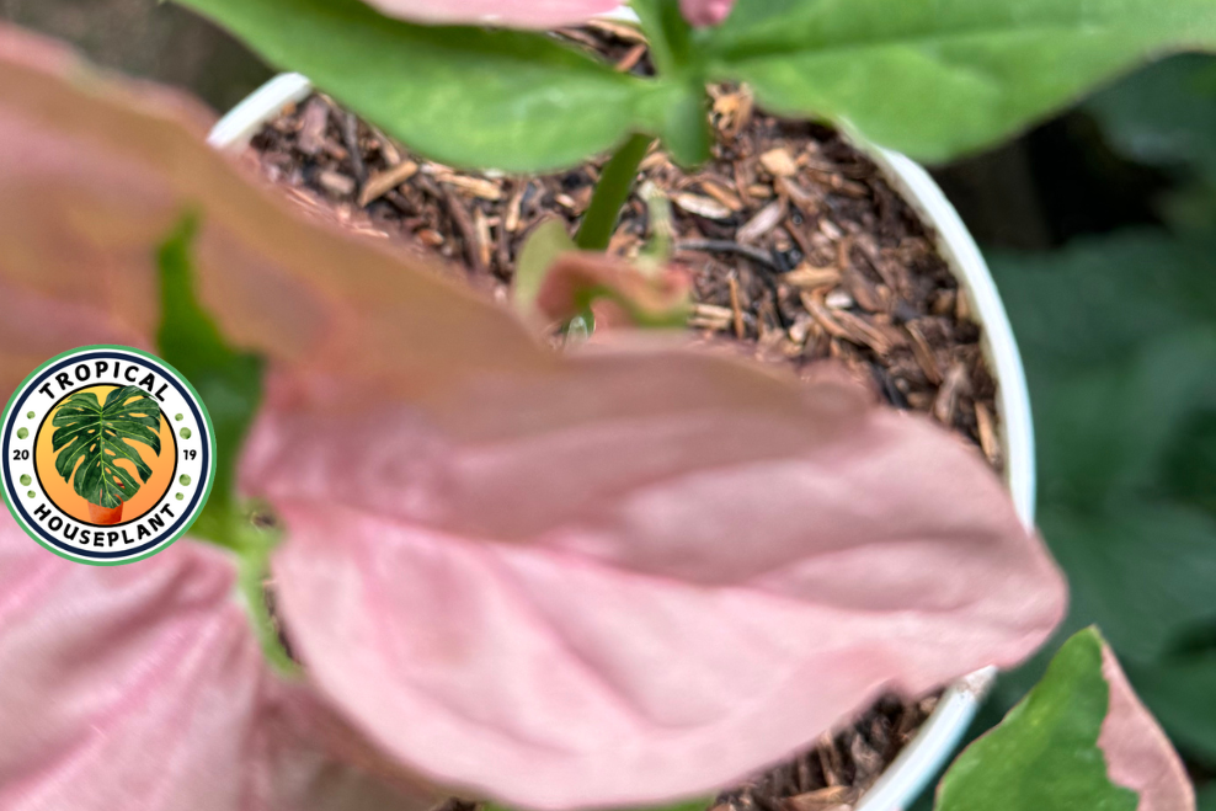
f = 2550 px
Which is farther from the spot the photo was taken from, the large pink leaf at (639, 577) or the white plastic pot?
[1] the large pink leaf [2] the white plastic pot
2
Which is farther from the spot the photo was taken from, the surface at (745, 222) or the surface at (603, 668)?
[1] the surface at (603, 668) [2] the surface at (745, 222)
2
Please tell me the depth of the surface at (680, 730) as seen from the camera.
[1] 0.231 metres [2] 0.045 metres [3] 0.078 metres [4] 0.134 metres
1
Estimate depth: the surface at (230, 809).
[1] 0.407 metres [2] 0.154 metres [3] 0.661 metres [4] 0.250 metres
4
